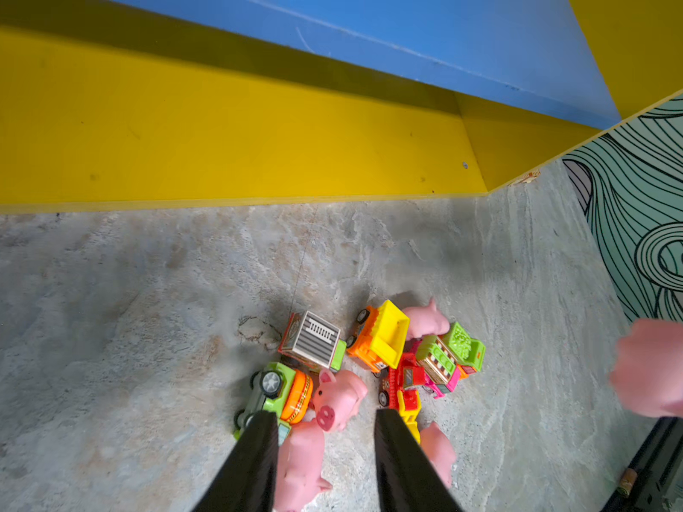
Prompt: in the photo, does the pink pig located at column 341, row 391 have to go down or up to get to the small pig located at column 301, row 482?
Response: down

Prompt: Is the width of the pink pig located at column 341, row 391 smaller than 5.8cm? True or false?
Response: true

